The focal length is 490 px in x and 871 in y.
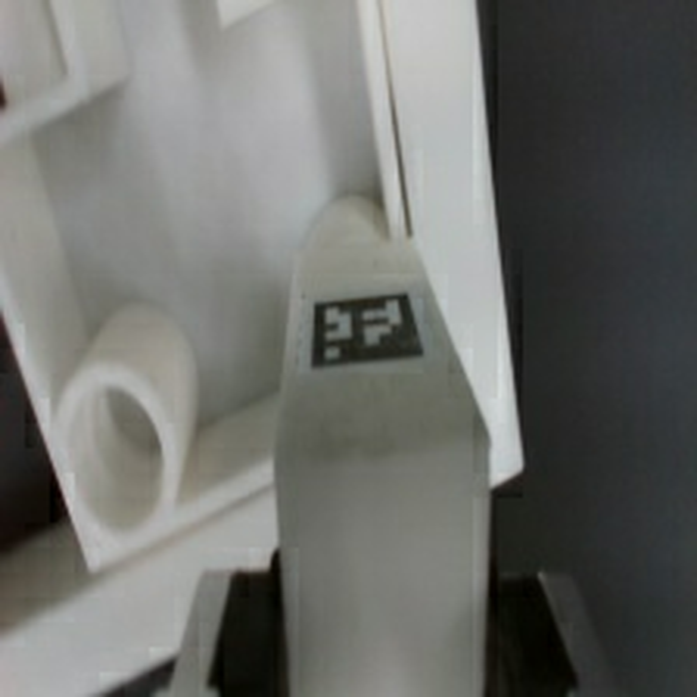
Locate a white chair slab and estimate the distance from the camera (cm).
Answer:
(219, 157), 14.3 cm

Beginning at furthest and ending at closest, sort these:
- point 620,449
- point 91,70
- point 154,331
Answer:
point 620,449
point 154,331
point 91,70

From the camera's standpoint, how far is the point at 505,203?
0.152 meters

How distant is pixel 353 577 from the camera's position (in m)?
0.069

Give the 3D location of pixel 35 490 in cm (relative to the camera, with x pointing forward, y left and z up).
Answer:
(16.5, 10.7, -2.8)

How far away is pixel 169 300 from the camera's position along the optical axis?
15.1 centimetres

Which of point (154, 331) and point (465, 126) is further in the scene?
point (154, 331)

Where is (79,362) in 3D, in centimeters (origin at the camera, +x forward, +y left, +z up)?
(14.6, 8.1, -0.3)

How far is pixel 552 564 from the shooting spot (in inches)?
7.24

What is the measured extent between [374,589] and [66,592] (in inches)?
4.58

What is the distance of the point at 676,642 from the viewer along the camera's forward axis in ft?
0.640

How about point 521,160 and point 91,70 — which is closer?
point 91,70

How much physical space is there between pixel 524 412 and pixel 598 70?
6.5 cm

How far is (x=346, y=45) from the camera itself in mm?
138

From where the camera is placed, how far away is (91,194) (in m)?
0.143

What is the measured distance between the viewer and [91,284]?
0.149 meters

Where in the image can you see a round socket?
(126, 421)

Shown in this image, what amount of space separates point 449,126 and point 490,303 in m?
0.029

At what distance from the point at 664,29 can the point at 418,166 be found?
0.270 ft
